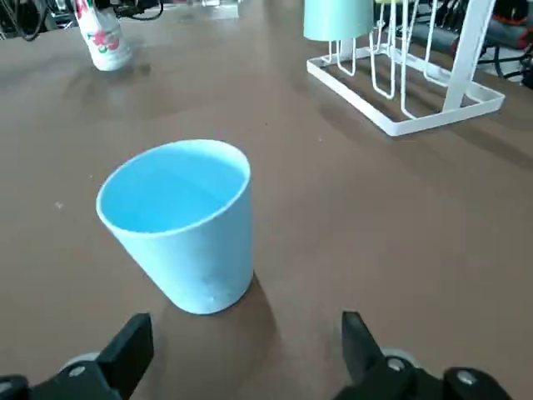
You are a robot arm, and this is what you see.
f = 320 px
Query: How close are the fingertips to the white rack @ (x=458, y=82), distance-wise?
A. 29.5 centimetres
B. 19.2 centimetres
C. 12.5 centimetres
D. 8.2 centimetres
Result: A
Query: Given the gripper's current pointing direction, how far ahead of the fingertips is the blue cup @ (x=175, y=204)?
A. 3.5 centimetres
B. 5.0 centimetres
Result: B
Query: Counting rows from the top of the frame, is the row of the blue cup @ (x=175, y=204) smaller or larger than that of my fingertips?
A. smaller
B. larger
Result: A
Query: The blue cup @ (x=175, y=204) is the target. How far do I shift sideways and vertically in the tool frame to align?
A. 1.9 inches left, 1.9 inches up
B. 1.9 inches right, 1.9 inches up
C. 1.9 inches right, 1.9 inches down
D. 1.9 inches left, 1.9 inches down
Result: A
